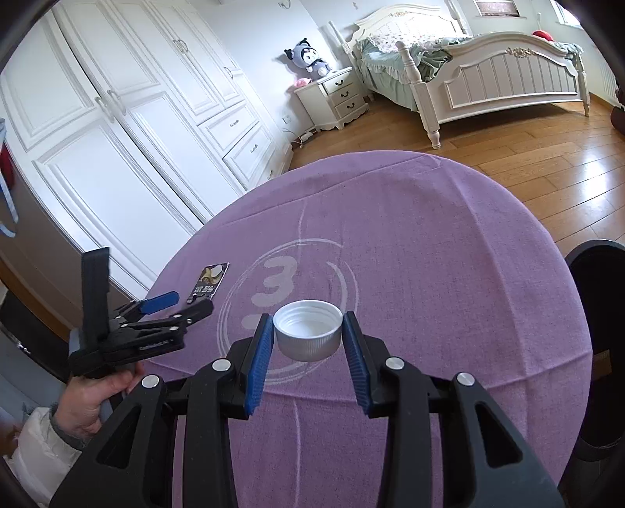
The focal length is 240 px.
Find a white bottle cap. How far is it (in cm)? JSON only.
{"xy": [307, 336], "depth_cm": 10.5}
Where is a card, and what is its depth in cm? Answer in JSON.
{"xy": [213, 279], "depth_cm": 30.1}
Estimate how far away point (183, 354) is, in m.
0.23
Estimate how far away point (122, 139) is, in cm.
59.1
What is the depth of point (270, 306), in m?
0.22
